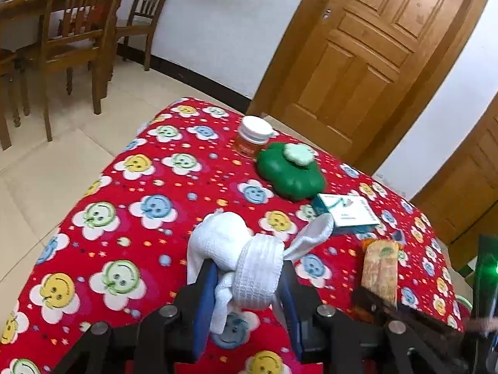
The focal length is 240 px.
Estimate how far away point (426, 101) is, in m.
1.04
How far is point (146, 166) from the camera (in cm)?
22.5
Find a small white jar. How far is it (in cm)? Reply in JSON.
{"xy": [254, 130], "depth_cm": 27.7}
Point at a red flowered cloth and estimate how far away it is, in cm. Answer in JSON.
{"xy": [113, 264], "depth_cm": 15.0}
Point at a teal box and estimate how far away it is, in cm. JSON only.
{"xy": [353, 215], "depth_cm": 27.0}
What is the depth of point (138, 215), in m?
0.19
